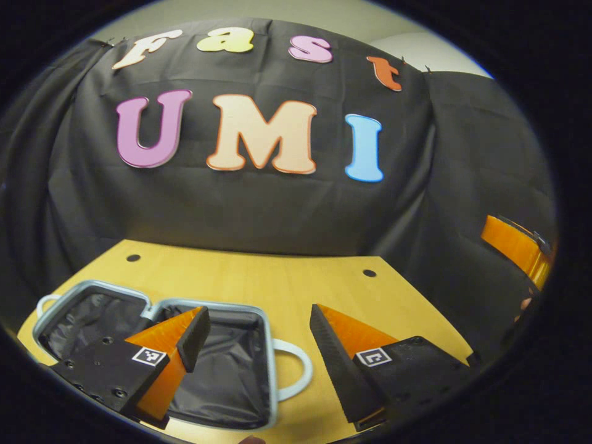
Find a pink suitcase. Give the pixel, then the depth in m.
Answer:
I can't spot any pink suitcase.
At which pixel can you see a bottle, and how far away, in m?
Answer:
No bottle in view, so I can't say.
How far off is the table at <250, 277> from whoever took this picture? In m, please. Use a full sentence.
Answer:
In this image, the depth of the table at <250, 277> is roughly 0.533 m.
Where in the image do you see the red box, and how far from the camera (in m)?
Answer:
I don't see the red box anywhere in the frame.
